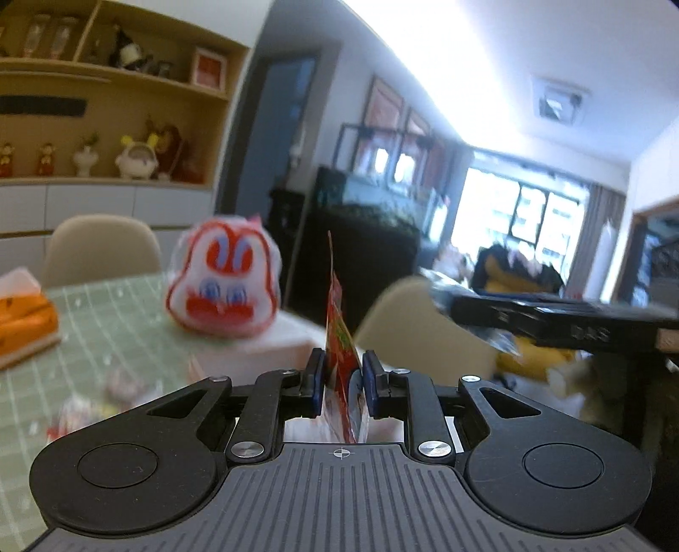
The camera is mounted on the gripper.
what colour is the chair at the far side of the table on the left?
The chair is beige.

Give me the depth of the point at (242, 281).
533 millimeters, roughly.

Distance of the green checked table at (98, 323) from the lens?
Depth: 446 millimeters.

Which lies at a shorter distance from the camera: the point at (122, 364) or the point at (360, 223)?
The point at (122, 364), by the look of it.

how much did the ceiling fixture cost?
Can't tell from a photo.

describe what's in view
A black gripper holds a thin, shiny red packet upright in a home dining area, with a checked tablecloth, a bag with a red and blue cartoon face, chairs, display shelves and a bright window behind.

